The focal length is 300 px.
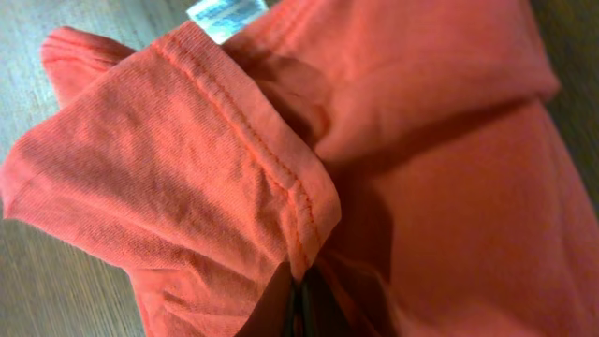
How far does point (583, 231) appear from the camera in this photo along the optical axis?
8.0 centimetres

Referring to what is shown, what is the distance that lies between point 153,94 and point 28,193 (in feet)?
0.19

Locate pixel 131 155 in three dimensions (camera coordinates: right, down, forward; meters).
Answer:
(-0.056, -0.004, 0.103)

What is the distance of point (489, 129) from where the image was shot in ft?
0.26

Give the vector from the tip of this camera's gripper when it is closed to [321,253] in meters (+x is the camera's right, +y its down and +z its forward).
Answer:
(0.009, -0.004, 0.013)

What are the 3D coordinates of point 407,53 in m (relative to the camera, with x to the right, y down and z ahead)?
(0.030, -0.031, 0.083)

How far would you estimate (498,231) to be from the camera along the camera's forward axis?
3.19 inches

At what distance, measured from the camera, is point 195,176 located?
103 millimetres

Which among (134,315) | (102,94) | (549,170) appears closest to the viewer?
(549,170)

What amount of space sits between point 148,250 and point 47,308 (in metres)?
0.09

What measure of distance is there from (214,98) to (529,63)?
0.09m

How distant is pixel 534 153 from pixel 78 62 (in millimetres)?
152

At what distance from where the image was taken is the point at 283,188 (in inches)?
3.81

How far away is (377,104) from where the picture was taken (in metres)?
0.09

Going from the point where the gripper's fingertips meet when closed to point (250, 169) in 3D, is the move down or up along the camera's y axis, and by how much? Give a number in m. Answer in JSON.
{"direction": "up", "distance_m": 0.034}

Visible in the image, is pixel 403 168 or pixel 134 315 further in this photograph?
pixel 134 315

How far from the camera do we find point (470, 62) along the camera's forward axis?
75 mm

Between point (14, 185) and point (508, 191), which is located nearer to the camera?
point (508, 191)

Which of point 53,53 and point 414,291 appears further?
point 53,53

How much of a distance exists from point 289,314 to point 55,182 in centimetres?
9.3

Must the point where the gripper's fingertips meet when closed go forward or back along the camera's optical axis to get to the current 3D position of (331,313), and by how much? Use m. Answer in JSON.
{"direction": "back", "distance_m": 0.033}

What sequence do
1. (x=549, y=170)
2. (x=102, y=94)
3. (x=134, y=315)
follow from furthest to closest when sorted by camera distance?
(x=134, y=315), (x=102, y=94), (x=549, y=170)

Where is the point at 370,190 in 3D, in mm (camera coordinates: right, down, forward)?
(23, 7, 96)

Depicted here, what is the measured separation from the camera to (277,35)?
0.330 feet

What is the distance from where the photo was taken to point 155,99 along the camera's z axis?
0.326 feet

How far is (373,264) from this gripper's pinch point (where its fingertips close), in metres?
0.03

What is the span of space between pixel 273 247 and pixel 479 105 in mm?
72
